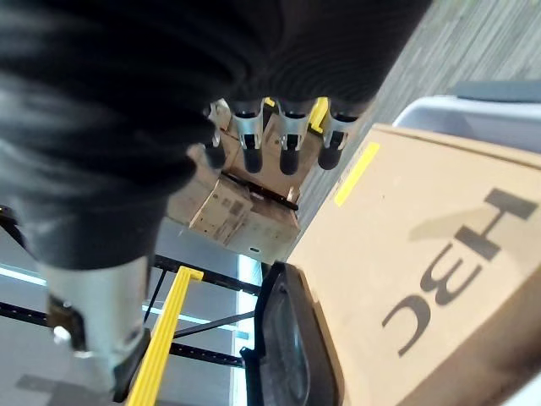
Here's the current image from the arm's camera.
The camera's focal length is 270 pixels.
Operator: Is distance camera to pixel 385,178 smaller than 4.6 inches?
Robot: no
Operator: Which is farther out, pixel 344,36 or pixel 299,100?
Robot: I'd go with pixel 299,100.
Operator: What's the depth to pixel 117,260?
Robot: 4.1 inches.
